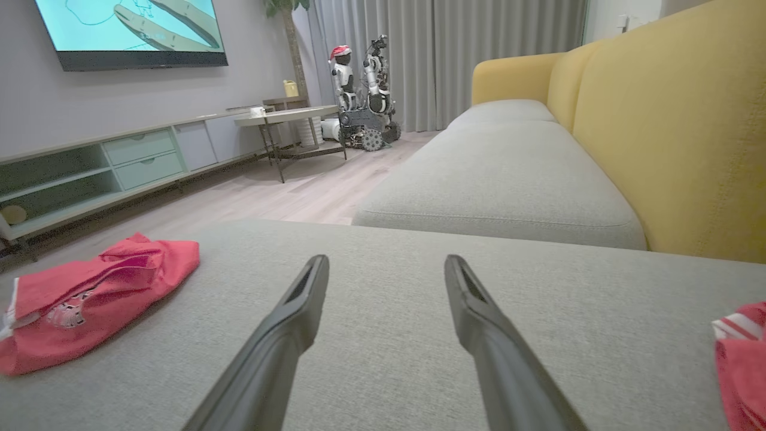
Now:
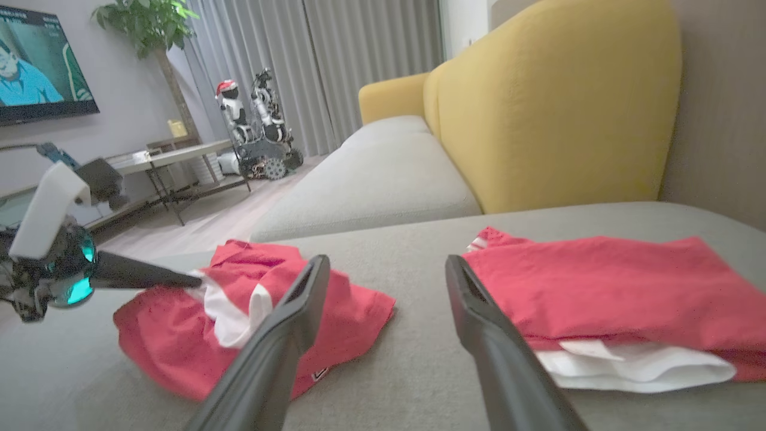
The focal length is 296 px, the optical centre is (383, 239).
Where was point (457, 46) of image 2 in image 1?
[604, 24]
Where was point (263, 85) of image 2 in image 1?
[376, 52]
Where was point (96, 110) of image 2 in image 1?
[225, 63]
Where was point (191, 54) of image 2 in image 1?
[313, 16]
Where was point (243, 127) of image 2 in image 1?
[348, 94]
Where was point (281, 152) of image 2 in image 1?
[381, 124]
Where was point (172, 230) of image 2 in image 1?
[273, 185]
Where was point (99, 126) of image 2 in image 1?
[226, 78]
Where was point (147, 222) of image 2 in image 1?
[253, 173]
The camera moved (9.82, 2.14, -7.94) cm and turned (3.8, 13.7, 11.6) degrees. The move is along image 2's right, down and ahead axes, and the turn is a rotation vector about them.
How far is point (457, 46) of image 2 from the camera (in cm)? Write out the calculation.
Same point in image 1: (604, 24)
Lens distortion: too large to triangulate
Depth ≈ 233.3 cm
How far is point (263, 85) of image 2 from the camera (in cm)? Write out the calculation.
Same point in image 1: (376, 52)
Lens distortion: small
Without the rotation = (376, 52) rotated by (-3.8, -13.7, -11.6) degrees = (269, 82)
Parallax in x = 269 − 263 = 6 px, too small to triangulate
Depth ≈ 266.5 cm
